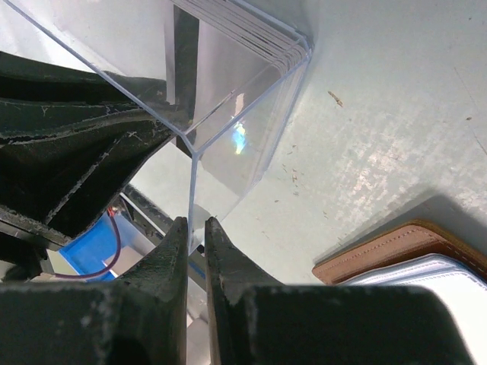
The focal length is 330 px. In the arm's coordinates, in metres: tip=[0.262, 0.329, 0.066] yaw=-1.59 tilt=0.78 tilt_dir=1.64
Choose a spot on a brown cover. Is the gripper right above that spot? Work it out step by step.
Brown cover: at (418, 239)
Where the gripper would land: (249, 175)
Error right in the image: about 0.074 m
Error up in the image: about 0.015 m (measured in the arm's xy plane; from this camera angle, the point appears below the landing spot)
Image right, in the arm's axes = (cos(yaw), sin(yaw)) = (cos(-1.59), sin(-1.59)) = (-0.019, -1.000)
Image up, in the arm's axes = (-sin(yaw), cos(yaw)) = (1.000, -0.019)
Move = error right * image right + error up * image up = 0.074 * (-0.019, -1.000) + 0.015 * (1.000, -0.019) = (0.014, -0.074) m
New position = tip + move = (0.262, 0.329) + (0.014, -0.074) = (0.276, 0.255) m
Distance to move = sqrt(0.014^2 + (-0.074)^2) = 0.075 m
Lined up (within 0.02 m)? 0.075 >= 0.02, so no
